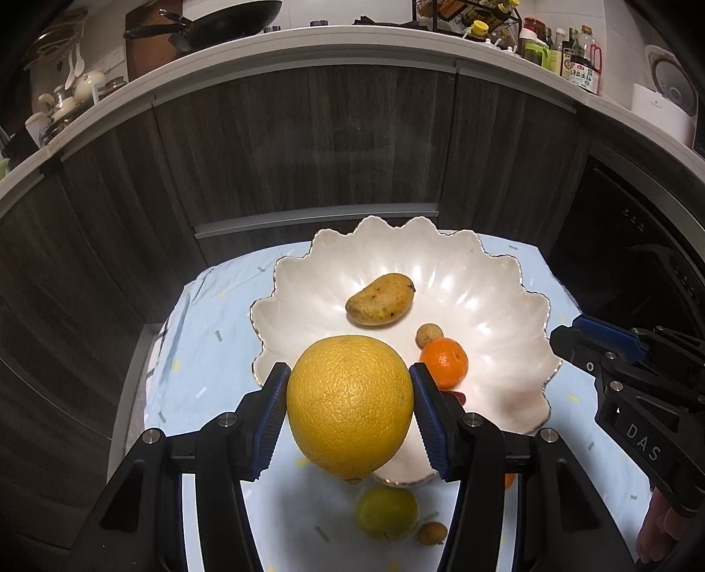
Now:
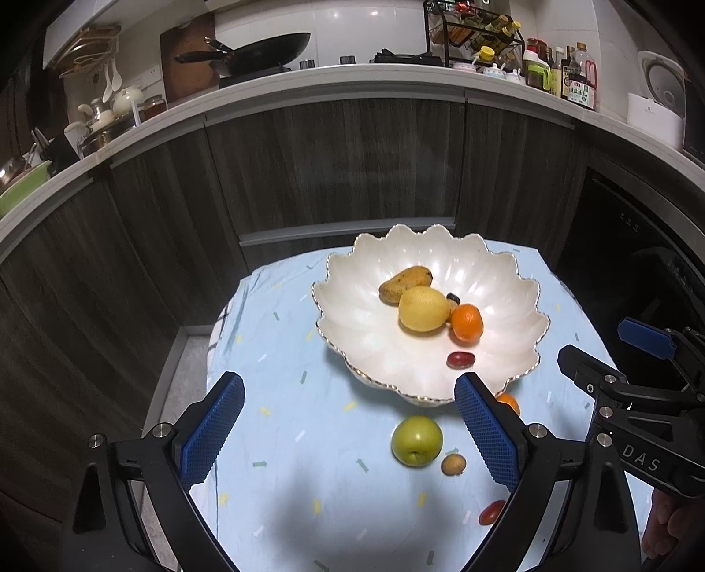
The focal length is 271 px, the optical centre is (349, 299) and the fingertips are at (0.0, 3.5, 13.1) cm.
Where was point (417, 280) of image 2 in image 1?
[397, 298]
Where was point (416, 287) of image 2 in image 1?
[395, 308]
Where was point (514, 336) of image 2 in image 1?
[516, 365]
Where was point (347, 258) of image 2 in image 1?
[302, 262]
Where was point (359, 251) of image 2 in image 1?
[318, 252]
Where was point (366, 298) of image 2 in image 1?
[328, 314]
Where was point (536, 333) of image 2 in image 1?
[546, 369]
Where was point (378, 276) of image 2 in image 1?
[343, 284]
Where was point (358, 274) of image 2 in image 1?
[317, 282]
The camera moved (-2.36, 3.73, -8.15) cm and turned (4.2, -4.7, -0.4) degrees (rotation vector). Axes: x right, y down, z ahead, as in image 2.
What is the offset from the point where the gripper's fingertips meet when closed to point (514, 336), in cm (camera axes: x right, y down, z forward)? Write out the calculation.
Same point in image 1: (516, 365)
Lens distortion: too large to triangulate
Depth by eye ≈ 28.7 cm
Right of the camera ≈ 20.4 cm
Down from the camera ≈ 4.5 cm
From the fingertips = (right, down, depth) - fingertips = (20.4, 4.5, 28.7) - (0.0, 3.5, 13.1) = (20.4, 1.0, 15.6) cm
Would the fingertips close on that exact spot? no
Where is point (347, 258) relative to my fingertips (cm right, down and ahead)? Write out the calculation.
Same point in image 1: (302, 262)
Lens distortion: small
Without the rotation = (302, 262) rotated by (-4.2, 4.7, 0.4) degrees = (325, 282)
Parallax in y = 282 - 258 = 24 px
Pixels from centre = 282 - 299 = -17 px
Depth = (focal length * move down - pixels from centre * move ahead) / parallax = (271 * 3.73 - (-17) * (-8.15)) / 24 = (1010.83 - 138.55) / 24 = 872.28 / 24 = 36.3 cm
Right of the camera = (x - centre x) * depth / focal length = (347 - 349) * 36.3 / 271 = -0.3 cm
Down from the camera = (y - centre y) * depth / focal length = (258 - 299) * 36.3 / 271 = -5.5 cm
From the fingertips = (right, down, depth) - fingertips = (-0.3, -5.5, 36.3) - (0.0, 3.5, 13.1) = (-0.3, -9.0, 23.2) cm
Would the fingertips close on that exact spot? no
